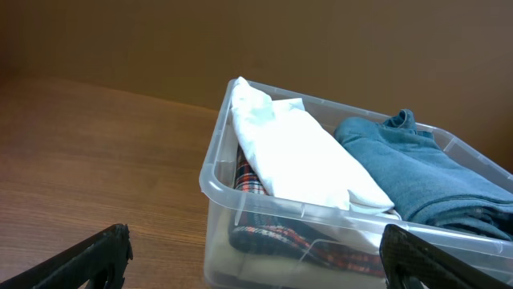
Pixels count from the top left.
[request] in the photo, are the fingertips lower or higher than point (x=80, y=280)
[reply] Higher.
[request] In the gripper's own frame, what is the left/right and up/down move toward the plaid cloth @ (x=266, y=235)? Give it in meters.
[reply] Right 0.007 m; down 0.075 m.
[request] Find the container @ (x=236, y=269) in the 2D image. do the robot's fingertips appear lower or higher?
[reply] Higher.
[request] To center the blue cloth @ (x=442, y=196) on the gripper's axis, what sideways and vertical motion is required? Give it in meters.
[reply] Right 0.182 m; down 0.084 m.
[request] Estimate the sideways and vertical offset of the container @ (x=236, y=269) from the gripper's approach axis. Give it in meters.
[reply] Left 0.018 m; down 0.123 m.
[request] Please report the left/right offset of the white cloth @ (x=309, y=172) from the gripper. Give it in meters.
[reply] Right 0.049 m.
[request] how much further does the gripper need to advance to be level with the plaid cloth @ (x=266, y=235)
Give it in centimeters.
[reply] 7.5 cm.
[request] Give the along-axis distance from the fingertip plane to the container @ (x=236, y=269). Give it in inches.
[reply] 3.3 in.
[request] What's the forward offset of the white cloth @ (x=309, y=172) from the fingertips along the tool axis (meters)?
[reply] 0.141 m.
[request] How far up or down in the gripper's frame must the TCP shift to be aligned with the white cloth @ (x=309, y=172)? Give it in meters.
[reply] Down 0.060 m.
